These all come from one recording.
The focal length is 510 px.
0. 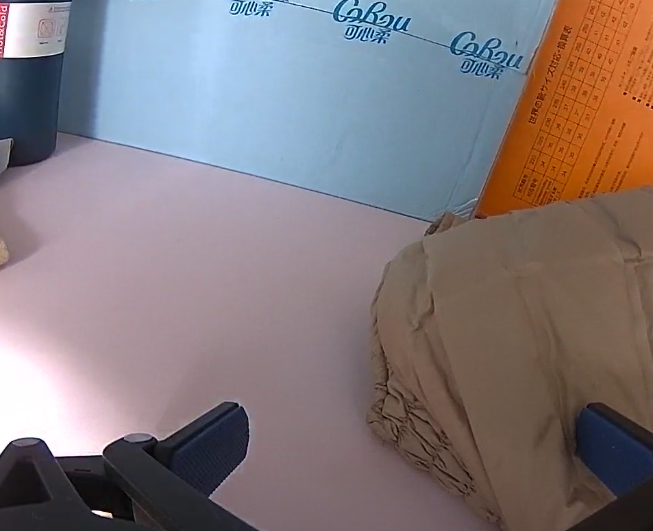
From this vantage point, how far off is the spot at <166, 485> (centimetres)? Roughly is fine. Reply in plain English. In this image, the depth of the spot at <166, 485> is roughly 8cm.
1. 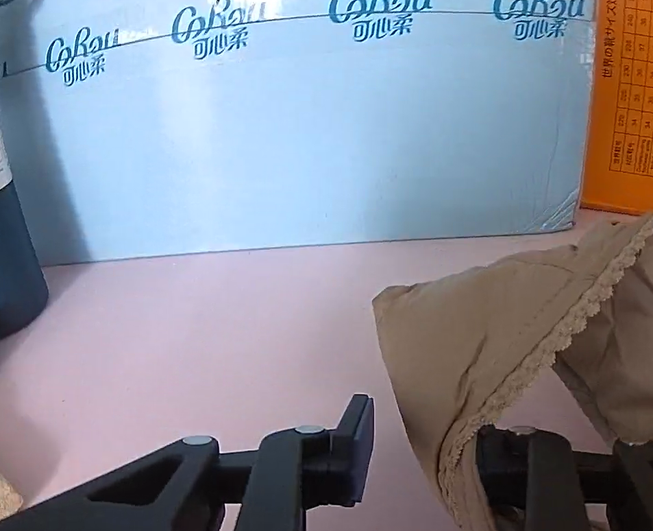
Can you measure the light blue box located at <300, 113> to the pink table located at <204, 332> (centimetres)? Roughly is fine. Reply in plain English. A straight line from the light blue box located at <300, 113> to the pink table located at <204, 332> would be 13cm long.
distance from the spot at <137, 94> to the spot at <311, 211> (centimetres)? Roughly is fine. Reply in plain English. The segment joining the spot at <137, 94> and the spot at <311, 211> has a length of 13cm.
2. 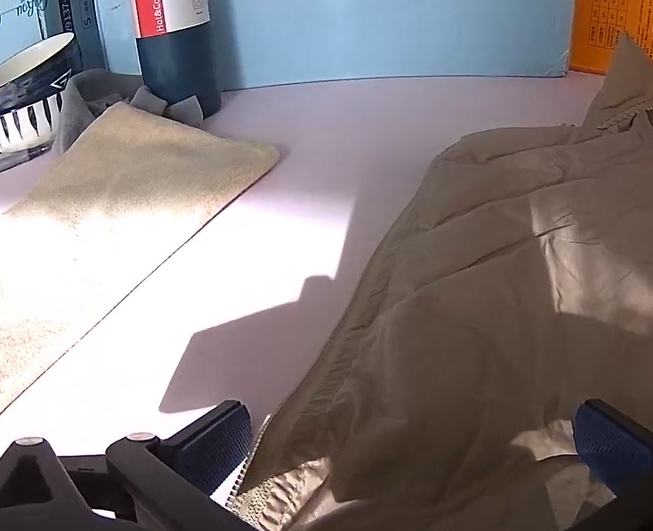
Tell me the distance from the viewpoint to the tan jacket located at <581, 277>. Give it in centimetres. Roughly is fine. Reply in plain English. The camera is separated from the tan jacket located at <581, 277> by 17cm.
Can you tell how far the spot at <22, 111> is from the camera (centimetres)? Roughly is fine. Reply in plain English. From the lens, the spot at <22, 111> is about 38cm away.
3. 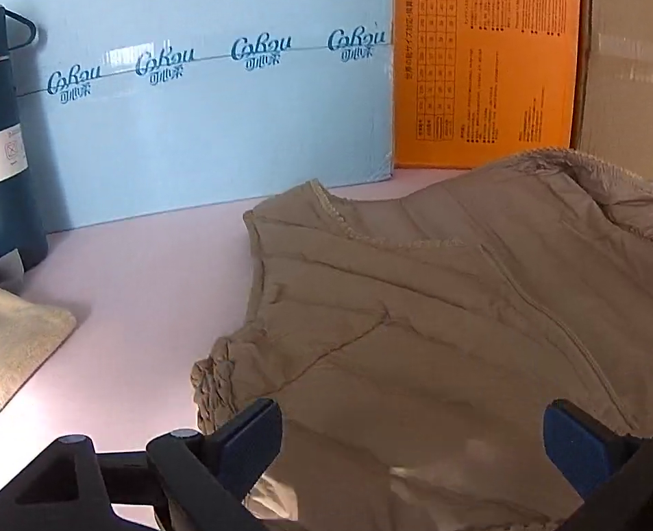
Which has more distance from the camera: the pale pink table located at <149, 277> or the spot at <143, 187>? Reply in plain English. As for the spot at <143, 187> and the pale pink table located at <149, 277>, the farther away is the spot at <143, 187>.
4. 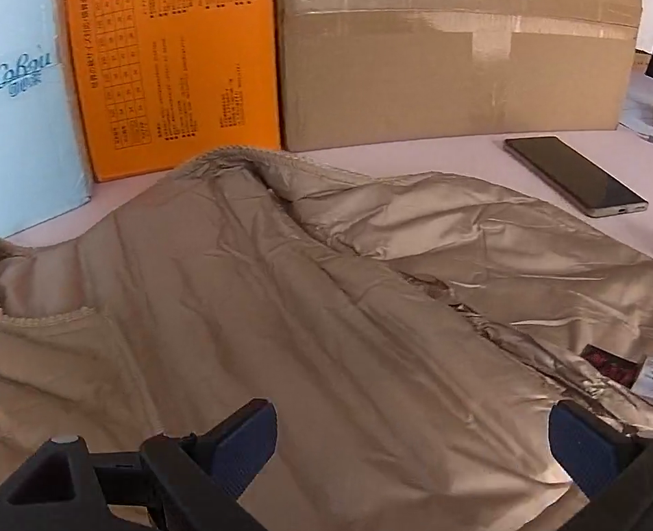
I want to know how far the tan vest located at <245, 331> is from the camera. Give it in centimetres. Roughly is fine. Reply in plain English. Along the camera's viewing axis, the tan vest located at <245, 331> is 27cm out.
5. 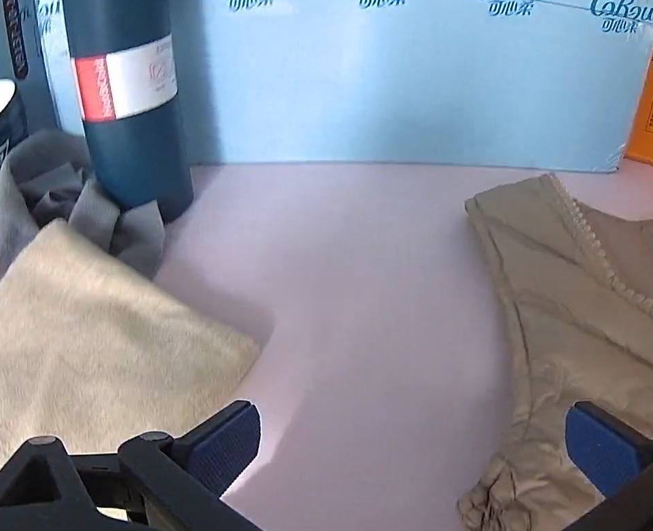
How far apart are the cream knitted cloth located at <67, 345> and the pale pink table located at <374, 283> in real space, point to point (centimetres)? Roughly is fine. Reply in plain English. From the cream knitted cloth located at <67, 345> to the pale pink table located at <374, 283> it is 17cm.
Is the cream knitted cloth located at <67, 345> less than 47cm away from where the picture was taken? yes
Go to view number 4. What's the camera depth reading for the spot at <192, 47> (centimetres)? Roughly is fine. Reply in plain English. From the lens, the spot at <192, 47> is about 44cm away.
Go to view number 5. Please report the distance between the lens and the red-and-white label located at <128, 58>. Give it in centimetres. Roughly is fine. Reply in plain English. Seen from the camera, the red-and-white label located at <128, 58> lies at a depth of 26cm.
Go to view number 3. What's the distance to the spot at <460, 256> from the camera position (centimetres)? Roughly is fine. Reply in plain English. The image puts the spot at <460, 256> at a depth of 30cm.
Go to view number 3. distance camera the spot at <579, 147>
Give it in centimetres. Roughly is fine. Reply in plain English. The spot at <579, 147> sits 49cm from the camera.
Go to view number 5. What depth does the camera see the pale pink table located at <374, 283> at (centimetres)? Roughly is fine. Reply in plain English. Along the camera's viewing axis, the pale pink table located at <374, 283> is 28cm out.
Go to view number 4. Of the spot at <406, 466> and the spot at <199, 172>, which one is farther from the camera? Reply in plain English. Of the spot at <199, 172> and the spot at <406, 466>, the one farther from the camera is the spot at <199, 172>.
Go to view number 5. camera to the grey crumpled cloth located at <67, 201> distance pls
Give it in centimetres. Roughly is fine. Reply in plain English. The estimated depth of the grey crumpled cloth located at <67, 201> from the camera is 32cm.
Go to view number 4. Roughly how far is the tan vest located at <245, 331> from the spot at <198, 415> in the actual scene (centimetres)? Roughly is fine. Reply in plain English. The real-world distance between the tan vest located at <245, 331> and the spot at <198, 415> is approximately 6cm.
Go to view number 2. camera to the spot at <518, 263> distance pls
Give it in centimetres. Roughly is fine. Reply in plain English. From where the picture was taken, the spot at <518, 263> is about 18cm away.
